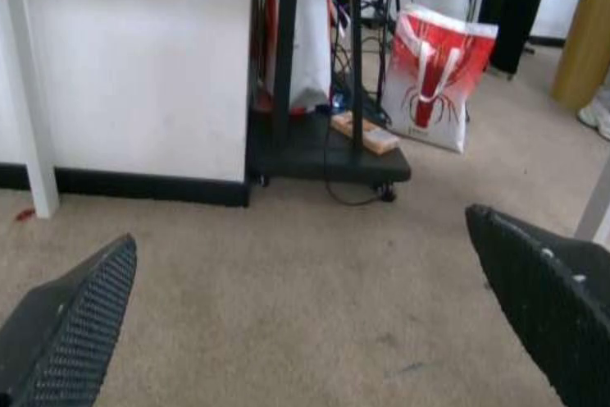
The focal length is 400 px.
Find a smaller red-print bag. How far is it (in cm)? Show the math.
Location: (438, 80)
Edges: (387, 64), (474, 89)
Size in pixels = sqrt((474 - 387)**2 + (89 - 64)**2) = 91 px
Physical size ~ 27.1 cm
Distance = focal length * physical size / size in pixels = 400 * 27.1 / 91 = 119.1 cm
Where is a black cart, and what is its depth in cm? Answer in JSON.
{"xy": [323, 145], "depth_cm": 105.6}
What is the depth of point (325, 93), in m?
1.096
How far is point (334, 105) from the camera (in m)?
1.229
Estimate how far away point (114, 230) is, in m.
0.840
